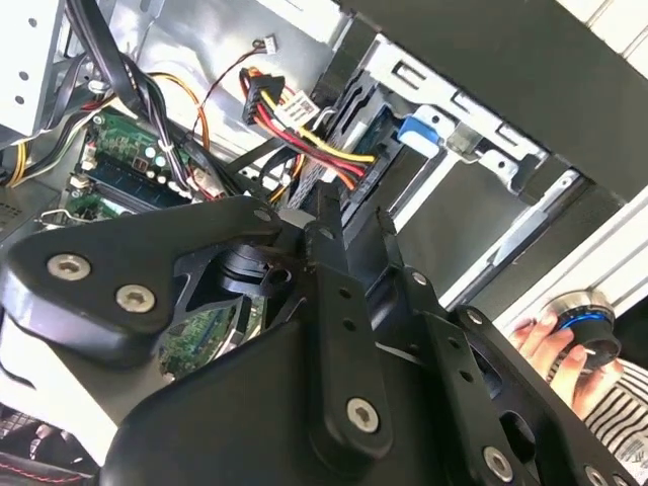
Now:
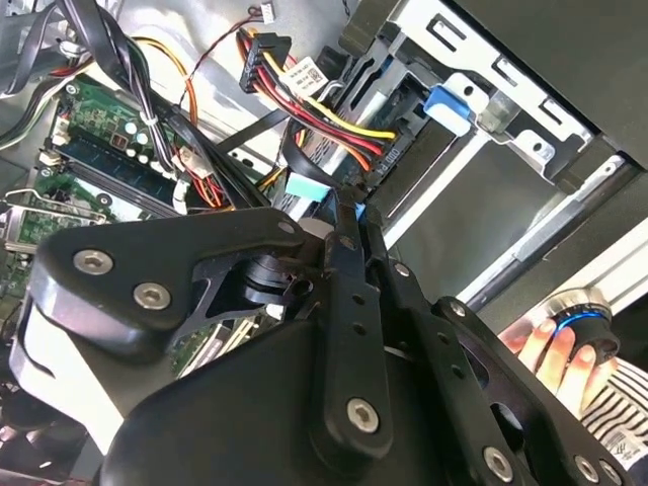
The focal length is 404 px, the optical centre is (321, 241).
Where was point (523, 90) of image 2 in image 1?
[480, 119]
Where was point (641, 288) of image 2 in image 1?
[641, 290]
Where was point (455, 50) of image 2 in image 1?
[417, 88]
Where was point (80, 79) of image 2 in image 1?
[105, 111]
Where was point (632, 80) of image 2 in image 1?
[572, 108]
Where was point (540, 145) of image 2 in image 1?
[503, 163]
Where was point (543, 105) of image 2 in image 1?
[499, 131]
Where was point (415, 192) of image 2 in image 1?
[397, 207]
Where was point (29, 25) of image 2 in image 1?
[66, 69]
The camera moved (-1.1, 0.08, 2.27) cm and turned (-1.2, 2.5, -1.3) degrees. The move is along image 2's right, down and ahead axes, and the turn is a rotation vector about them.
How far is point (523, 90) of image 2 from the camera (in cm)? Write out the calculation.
Match in image 1: (480, 119)
Lens distortion: small
Without the rotation = (480, 119) rotated by (1.2, -2.5, 1.3) degrees = (464, 115)
Shift in x = 464 - 523 = -59 px
Pixels from centre = 464 - 321 = 143 px
Depth = (focal length × move right - pixels from centre × move ahead) / shift = (404 × (-1.1) - 143 × 2.27) / (-59) = (-444.4 - 324.61) / (-59) = -769.01 / (-59) = 13.0 cm
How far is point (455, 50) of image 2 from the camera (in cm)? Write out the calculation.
Match in image 1: (417, 88)
Lens distortion: small
Without the rotation = (417, 88) rotated by (1.2, -2.5, 1.3) degrees = (403, 82)
Shift in x = 403 - 455 = -52 px
Pixels from centre = 403 - 321 = 82 px
Depth = (focal length × move right - pixels from centre × move ahead) / shift = (404 × (-1.1) - 82 × 2.27) / (-52) = (-444.4 - 186.14) / (-52) = -630.54 / (-52) = 12.1 cm
